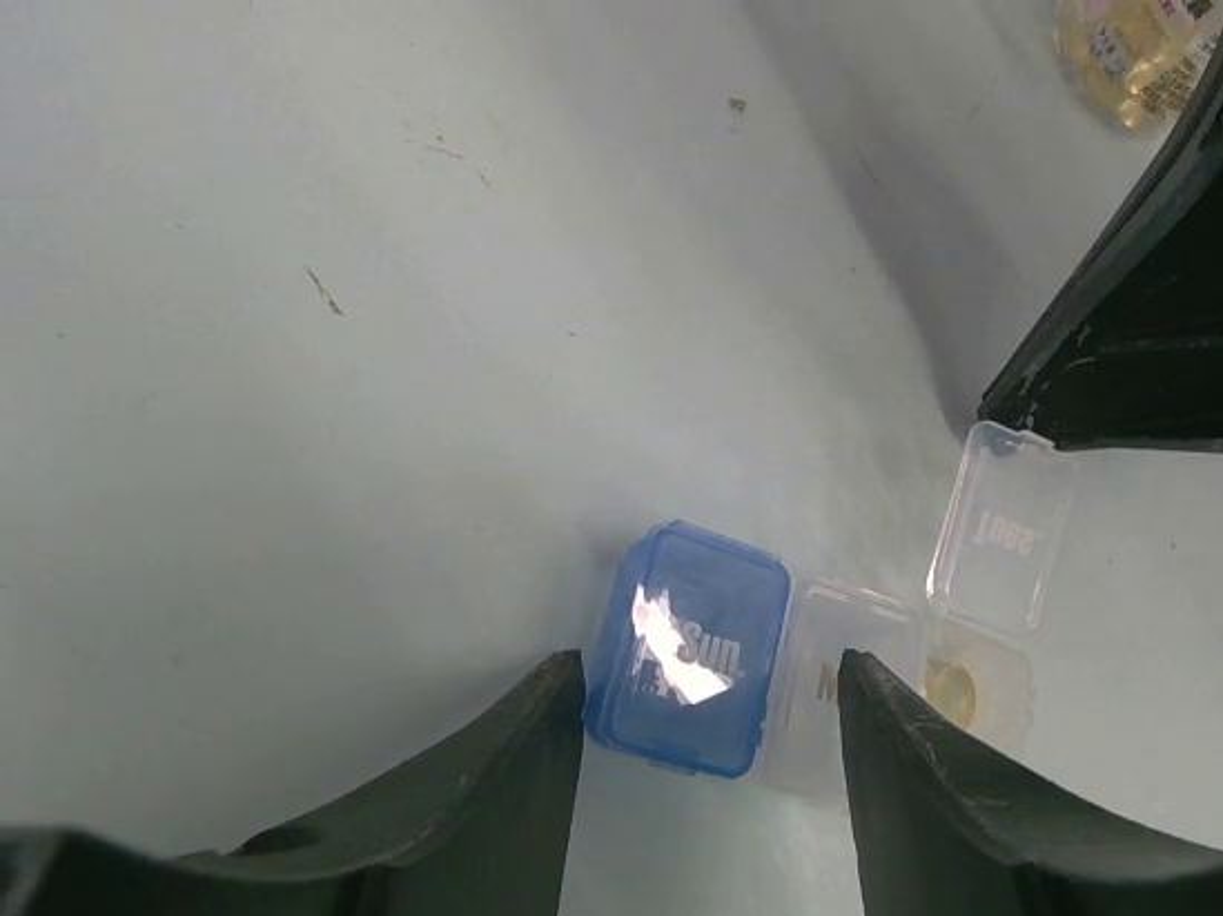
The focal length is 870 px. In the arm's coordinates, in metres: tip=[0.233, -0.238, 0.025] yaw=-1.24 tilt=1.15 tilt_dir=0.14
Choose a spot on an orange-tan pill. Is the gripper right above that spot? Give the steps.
Orange-tan pill: pixel (963, 685)
Where the gripper would land: (709, 645)
Offset right in the image ~ 0.065 m
Offset up in the image ~ -0.004 m
Image right, in the arm's axes = (cos(yaw), sin(yaw)) = (cos(-1.24), sin(-1.24)) = (0.325, -0.946)
Image up, in the arm's axes = (-sin(yaw), cos(yaw)) = (0.946, 0.325)
Move = offset right * image right + offset up * image up = 0.065 * (0.325, -0.946) + (-0.004) * (0.946, 0.325) = (0.017, -0.063) m
New position = tip + move = (0.233, -0.238) + (0.017, -0.063) = (0.250, -0.301) m
Length of the move = sqrt(0.017**2 + (-0.063)**2) = 0.065 m
Lined up (within 0.02 m)? 0.065 >= 0.02, so no
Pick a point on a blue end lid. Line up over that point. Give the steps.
Blue end lid: pixel (687, 647)
Where the gripper would land: (709, 645)
Offset right in the image ~ -0.008 m
Offset up in the image ~ -0.002 m
Image right, in the arm's axes = (cos(yaw), sin(yaw)) = (cos(-1.24), sin(-1.24)) = (0.325, -0.946)
Image up, in the arm's axes = (-sin(yaw), cos(yaw)) = (0.946, 0.325)
Move = offset right * image right + offset up * image up = -0.008 * (0.325, -0.946) + (-0.002) * (0.946, 0.325) = (-0.004, 0.007) m
New position = tip + move = (0.233, -0.238) + (-0.004, 0.007) = (0.229, -0.231) m
Length of the move = sqrt((-0.004)**2 + 0.007**2) = 0.008 m
Lined up before the move (within 0.02 m)? 0.008 < 0.02, so yes
